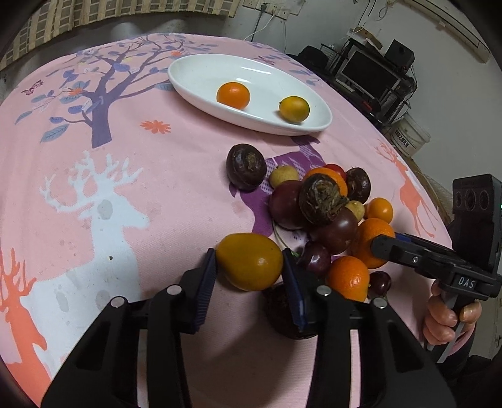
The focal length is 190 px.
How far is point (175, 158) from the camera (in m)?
0.16
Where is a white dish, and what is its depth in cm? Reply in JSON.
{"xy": [200, 69], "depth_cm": 26.1}
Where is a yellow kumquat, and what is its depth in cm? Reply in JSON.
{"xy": [249, 265], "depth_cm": 10.0}
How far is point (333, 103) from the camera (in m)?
0.37
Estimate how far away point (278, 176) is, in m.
0.17
